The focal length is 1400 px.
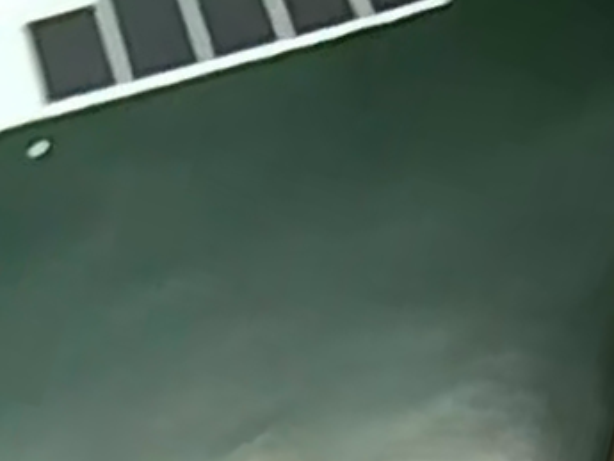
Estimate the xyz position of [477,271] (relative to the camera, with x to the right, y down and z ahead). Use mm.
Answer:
(51, 12, 420)

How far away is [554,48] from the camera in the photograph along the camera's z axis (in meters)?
0.437

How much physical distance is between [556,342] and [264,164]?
10.5 centimetres

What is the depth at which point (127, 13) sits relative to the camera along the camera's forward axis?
45.4 centimetres

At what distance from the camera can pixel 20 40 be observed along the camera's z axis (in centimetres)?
45.0

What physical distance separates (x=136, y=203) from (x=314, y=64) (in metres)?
0.072

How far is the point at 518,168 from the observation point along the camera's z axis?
427 mm

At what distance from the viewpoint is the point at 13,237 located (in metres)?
0.432

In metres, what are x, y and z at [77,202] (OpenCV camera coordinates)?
(-0.070, -0.009, 0.435)

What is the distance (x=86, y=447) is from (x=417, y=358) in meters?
0.100

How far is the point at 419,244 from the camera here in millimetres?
426

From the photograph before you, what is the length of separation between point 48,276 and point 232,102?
0.078 metres

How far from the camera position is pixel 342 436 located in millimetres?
412

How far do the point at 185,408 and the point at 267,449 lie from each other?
0.089ft

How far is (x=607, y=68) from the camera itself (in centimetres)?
43.0

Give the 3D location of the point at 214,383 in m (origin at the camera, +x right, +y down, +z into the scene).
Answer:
(-0.027, 0.045, 0.420)

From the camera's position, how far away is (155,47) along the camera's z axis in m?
0.450

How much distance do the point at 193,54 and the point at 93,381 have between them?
108mm
